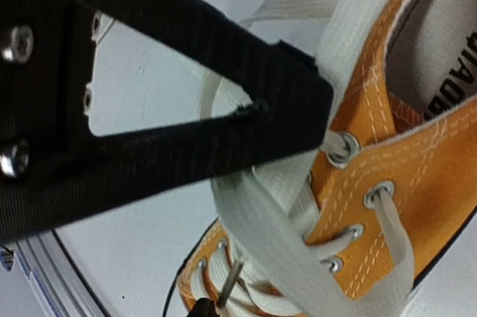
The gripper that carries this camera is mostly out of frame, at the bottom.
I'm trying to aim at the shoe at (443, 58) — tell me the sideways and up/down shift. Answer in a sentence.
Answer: The in-plane displacement between the gripper axis and the shoe at (443, 58) amounts to 65 millimeters right and 60 millimeters up.
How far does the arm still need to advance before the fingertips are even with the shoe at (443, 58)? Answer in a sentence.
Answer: The fingertips would draw even with the shoe at (443, 58) after a forward move of 60 millimeters.
